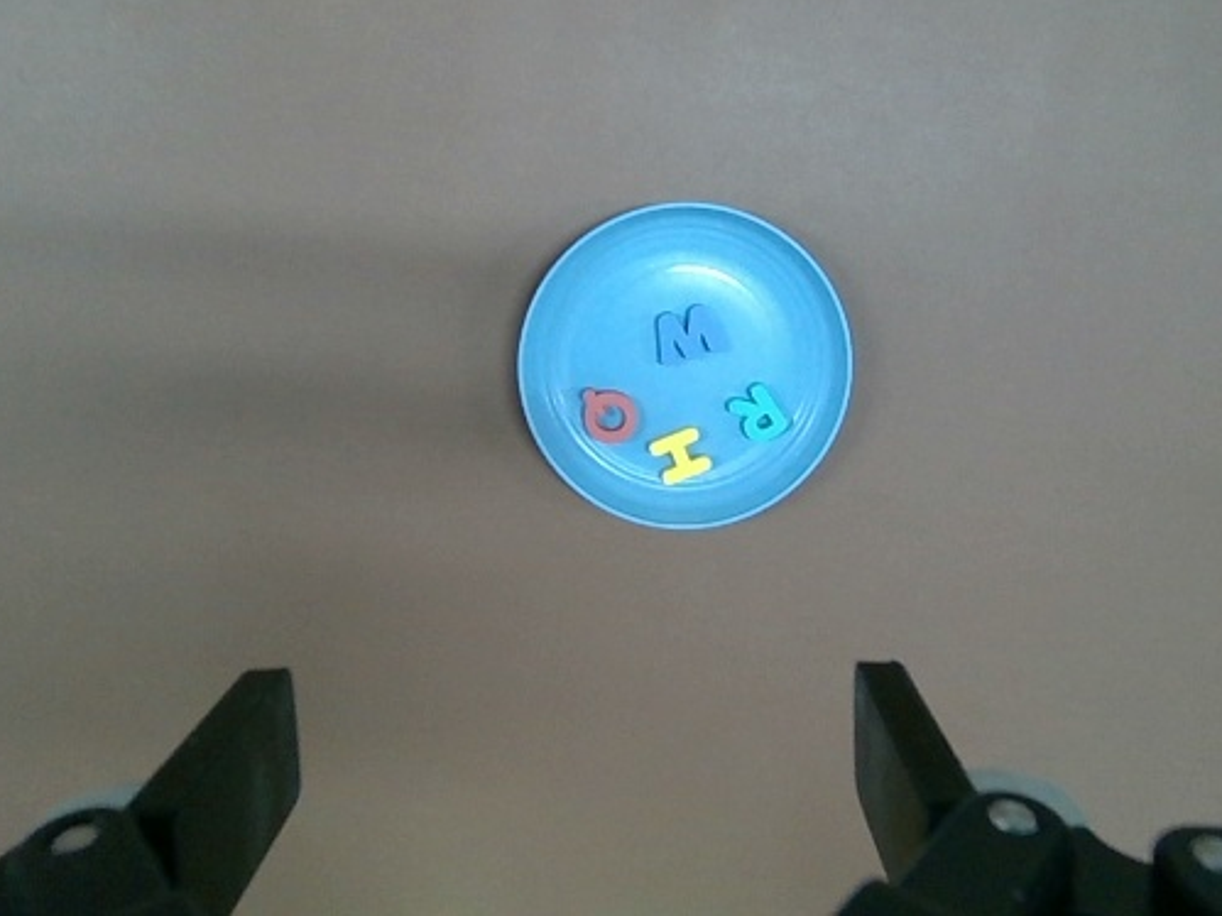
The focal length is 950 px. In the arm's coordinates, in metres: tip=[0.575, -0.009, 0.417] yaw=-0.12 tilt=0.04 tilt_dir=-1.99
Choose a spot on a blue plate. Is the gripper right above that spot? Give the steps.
Blue plate: pixel (588, 317)
Where the gripper would land: (623, 323)
Error right in the picture ≈ -0.021 m
Error up in the picture ≈ 0.004 m
Picture right, in the arm's axes = (cos(yaw), sin(yaw)) = (cos(-0.12), sin(-0.12)) = (0.993, -0.120)
Picture up, in the arm's axes = (-sin(yaw), cos(yaw)) = (0.120, 0.993)
Move = error right × picture right + error up × picture up = -0.021 × (0.993, -0.120) + 0.004 × (0.120, 0.993) = (-0.020, 0.006) m
Goal = tip + move = (0.575, -0.009) + (-0.020, 0.006) = (0.555, -0.003) m
Length of the move = √((-0.020)² + 0.006²) = 0.021 m
Lined up (within 0.02 m)? 0.021 ≥ 0.02, so no
